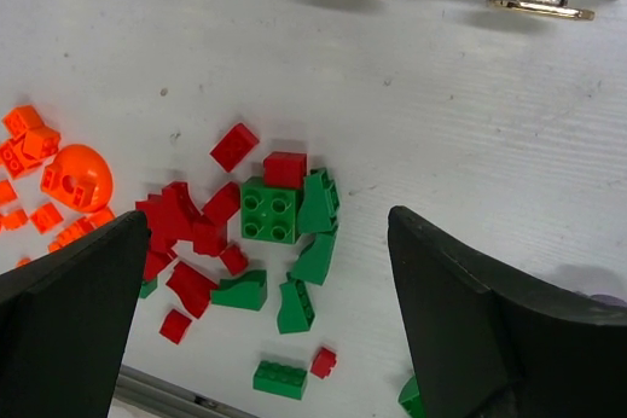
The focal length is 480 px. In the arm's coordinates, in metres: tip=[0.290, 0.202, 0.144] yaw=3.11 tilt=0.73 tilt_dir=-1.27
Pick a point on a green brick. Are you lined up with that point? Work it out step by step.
Green brick: pixel (279, 379)
Where the gripper would land if it went straight down: (337, 150)
Error right in the image: about -0.034 m
Error up in the image: about -0.146 m
Image right, in the arm's axes = (cos(yaw), sin(yaw)) = (cos(3.11), sin(3.11)) = (-1.000, 0.032)
Image up, in the arm's axes = (-sin(yaw), cos(yaw)) = (-0.032, -1.000)
Move = error right * image right + error up * image up = -0.034 * (-1.000, 0.032) + (-0.146) * (-0.032, -1.000) = (0.039, 0.145) m
Goal = tip + move = (0.290, 0.202) + (0.039, 0.145) = (0.329, 0.347) m
Distance to move = sqrt(0.039^2 + 0.145^2) = 0.150 m
Lined up (within 0.02 m)? 0.150 >= 0.02, so no
